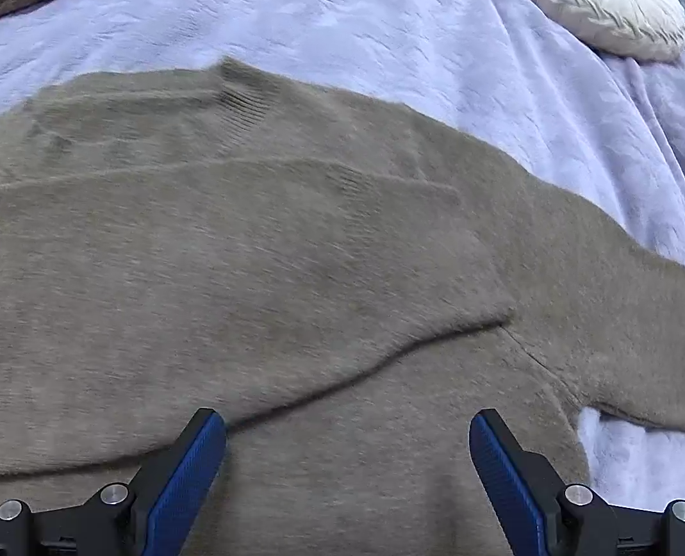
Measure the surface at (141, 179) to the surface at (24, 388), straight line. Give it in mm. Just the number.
109
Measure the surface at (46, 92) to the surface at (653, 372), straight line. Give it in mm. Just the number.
437
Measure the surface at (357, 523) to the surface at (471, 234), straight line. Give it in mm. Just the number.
157
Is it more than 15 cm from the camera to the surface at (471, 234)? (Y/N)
Y
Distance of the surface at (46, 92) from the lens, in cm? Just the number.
17.3
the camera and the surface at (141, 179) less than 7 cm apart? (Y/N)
N
